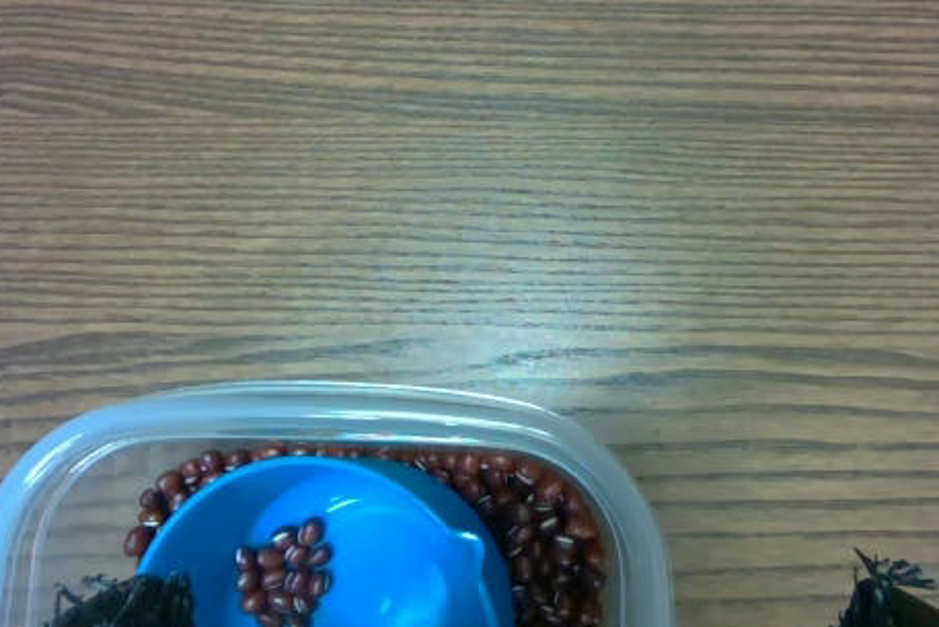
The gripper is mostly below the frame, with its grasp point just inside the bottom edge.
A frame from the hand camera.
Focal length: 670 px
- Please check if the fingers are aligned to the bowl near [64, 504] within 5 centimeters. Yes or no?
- No
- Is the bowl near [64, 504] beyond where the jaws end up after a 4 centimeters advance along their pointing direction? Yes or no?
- Yes
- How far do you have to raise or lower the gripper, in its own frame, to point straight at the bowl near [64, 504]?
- 2.5 centimeters down
